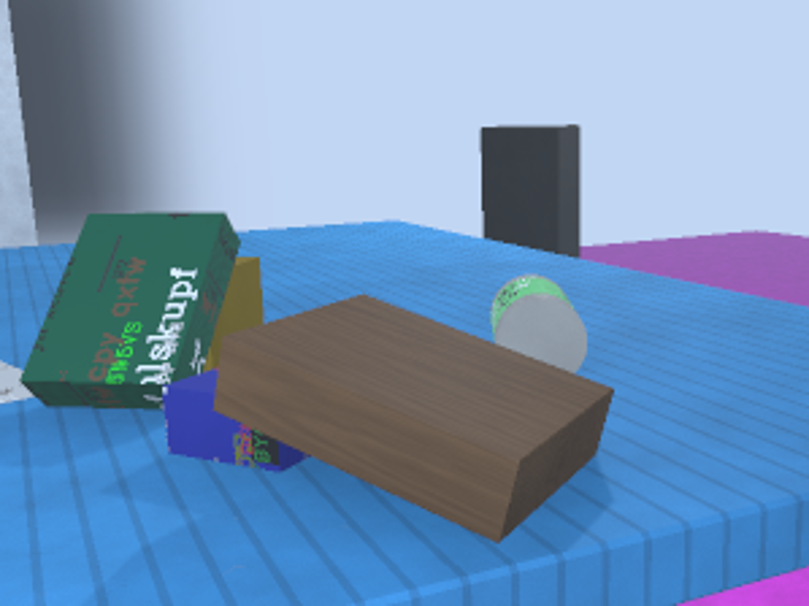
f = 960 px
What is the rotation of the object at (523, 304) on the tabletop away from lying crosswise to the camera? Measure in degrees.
87
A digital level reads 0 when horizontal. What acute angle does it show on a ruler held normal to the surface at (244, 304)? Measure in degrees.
0
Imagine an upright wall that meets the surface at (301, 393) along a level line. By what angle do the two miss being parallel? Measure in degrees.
0
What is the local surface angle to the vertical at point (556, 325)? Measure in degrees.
0
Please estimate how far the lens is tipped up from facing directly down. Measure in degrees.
80
